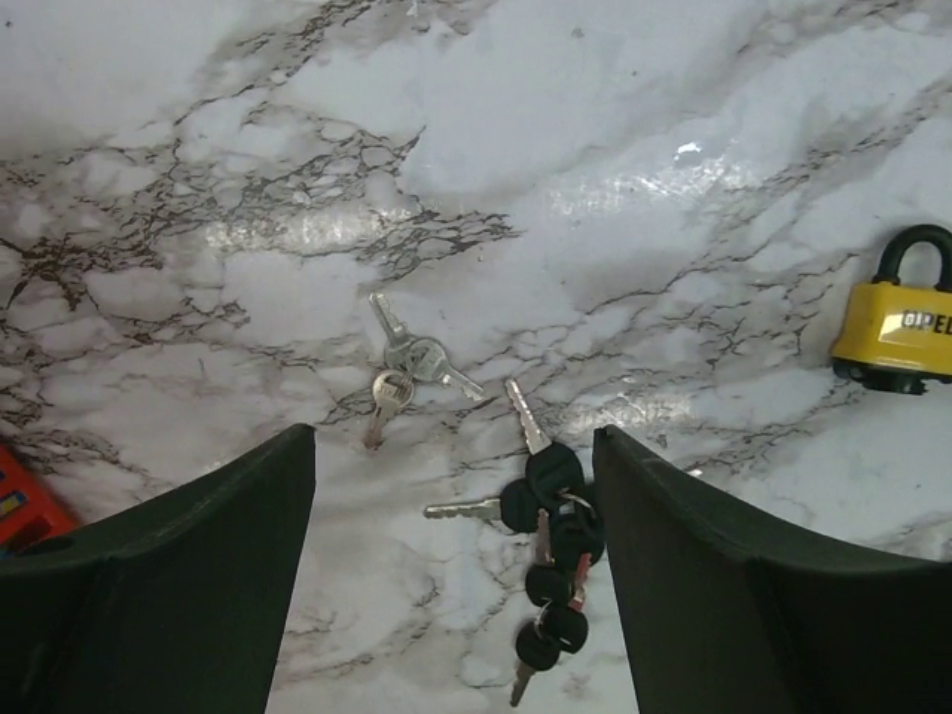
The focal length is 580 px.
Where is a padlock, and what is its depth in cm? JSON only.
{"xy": [894, 345], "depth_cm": 24.0}
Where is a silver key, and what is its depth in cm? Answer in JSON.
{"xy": [537, 442], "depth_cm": 26.8}
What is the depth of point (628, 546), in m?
0.117
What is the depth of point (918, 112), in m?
0.245
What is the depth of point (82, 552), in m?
0.071
